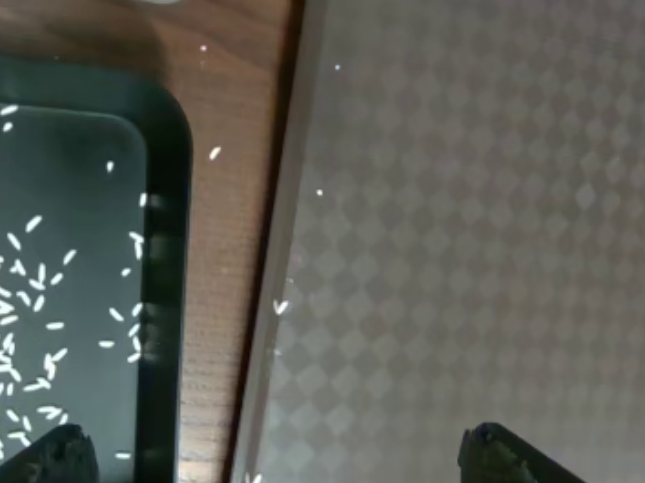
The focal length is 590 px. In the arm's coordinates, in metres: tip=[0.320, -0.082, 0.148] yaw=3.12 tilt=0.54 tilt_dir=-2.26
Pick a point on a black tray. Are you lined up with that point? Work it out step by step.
Black tray: pixel (97, 117)
Where the gripper would land: (139, 313)
Offset right in the image ~ -0.017 m
Offset up in the image ~ 0.077 m
Image right, in the arm's axes = (cos(yaw), sin(yaw)) = (cos(3.12), sin(3.12)) = (-1.000, 0.022)
Image up, in the arm's axes = (-sin(yaw), cos(yaw)) = (-0.022, -1.000)
Move = offset right * image right + offset up * image up = -0.017 * (-1.000, 0.022) + 0.077 * (-0.022, -1.000) = (0.015, -0.077) m
Target = tip + move = (0.320, -0.082) + (0.015, -0.077) = (0.335, -0.159) m
Distance to move = sqrt(0.015**2 + (-0.077)**2) = 0.078 m
Lined up (within 0.02 m)? 0.078 >= 0.02, so no
